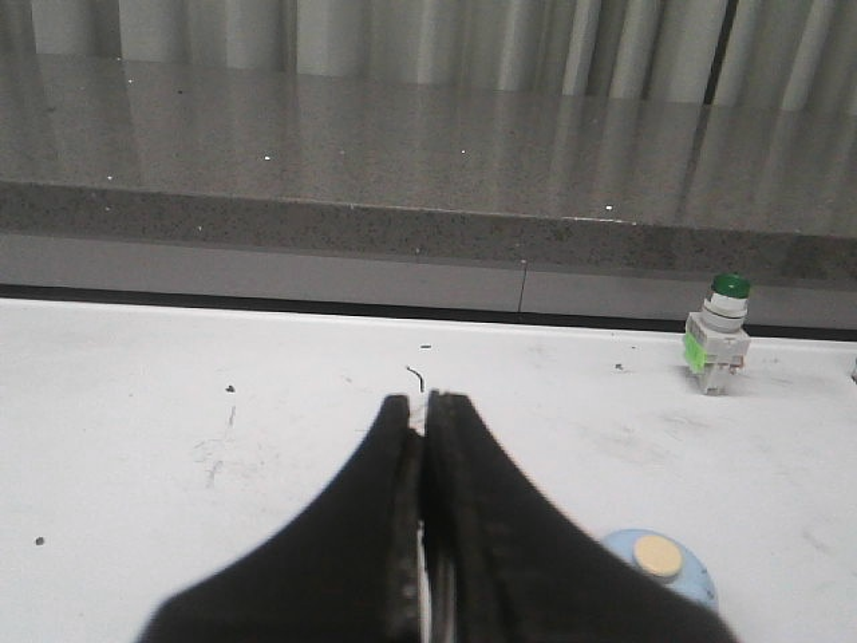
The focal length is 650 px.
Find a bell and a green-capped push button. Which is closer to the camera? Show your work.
Bell: pixel (663, 569), depth ≈ 28.1 cm
Green-capped push button: pixel (719, 331), depth ≈ 45.3 cm
Depths: 28.1 < 45.3
Closer: bell
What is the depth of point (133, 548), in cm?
31.3
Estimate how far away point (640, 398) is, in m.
0.46
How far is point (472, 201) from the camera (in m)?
0.53
